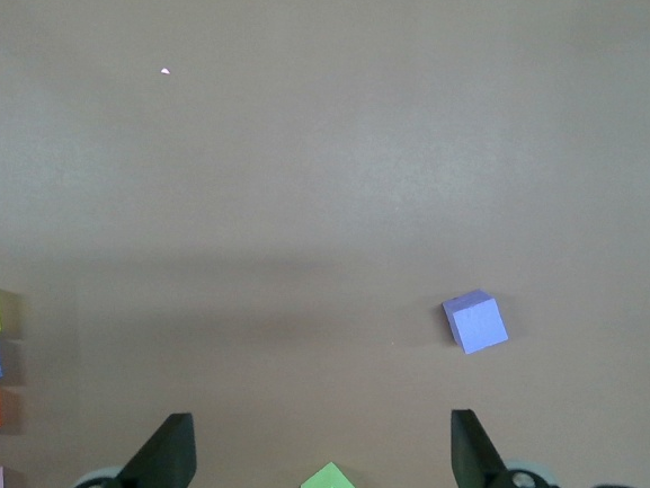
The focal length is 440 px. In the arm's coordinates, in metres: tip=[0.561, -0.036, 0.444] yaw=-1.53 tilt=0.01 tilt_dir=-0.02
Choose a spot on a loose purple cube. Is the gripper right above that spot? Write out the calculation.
Loose purple cube: at (475, 321)
Spot straight below the gripper: (342, 266)
Gap right in the image: about 0.172 m
Gap up in the image: about -0.067 m
Image right, in the arm's axes = (cos(yaw), sin(yaw)) = (cos(-1.53), sin(-1.53)) = (0.041, -0.999)
Image up, in the arm's axes = (-sin(yaw), cos(yaw)) = (0.999, 0.041)
Move = gap right * image right + gap up * image up = 0.172 * (0.041, -0.999) + (-0.067) * (0.999, 0.041) = (-0.060, -0.175) m
Target = tip + move = (0.561, -0.036) + (-0.060, -0.175) = (0.501, -0.211) m
Distance to move = sqrt((-0.060)^2 + (-0.175)^2) = 0.185 m
Lined up (within 0.02 m)? 0.185 >= 0.02, so no
